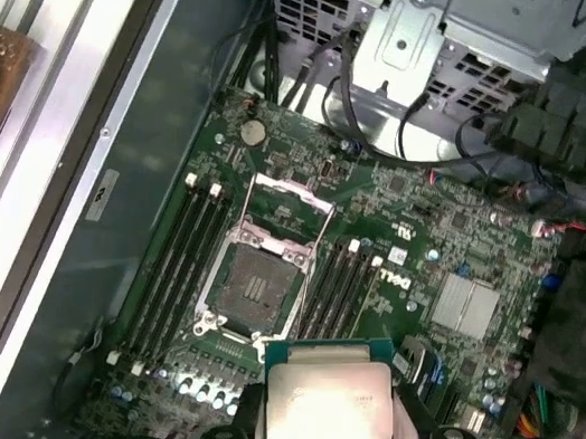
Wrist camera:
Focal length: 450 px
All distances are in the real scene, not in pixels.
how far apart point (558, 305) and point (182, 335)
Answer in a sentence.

A straight line from point (558, 305) to point (182, 335) would be 28.5 cm long.

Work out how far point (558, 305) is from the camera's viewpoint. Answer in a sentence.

The range from the camera to point (558, 305) is 31.8 cm.

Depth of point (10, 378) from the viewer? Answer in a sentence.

Point (10, 378) lies at roughly 21.0 cm from the camera.

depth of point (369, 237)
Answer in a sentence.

The depth at point (369, 237) is 35.6 cm.

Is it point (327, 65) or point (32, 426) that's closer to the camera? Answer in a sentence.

Of point (327, 65) and point (32, 426), the one in front from the camera's view is point (32, 426).

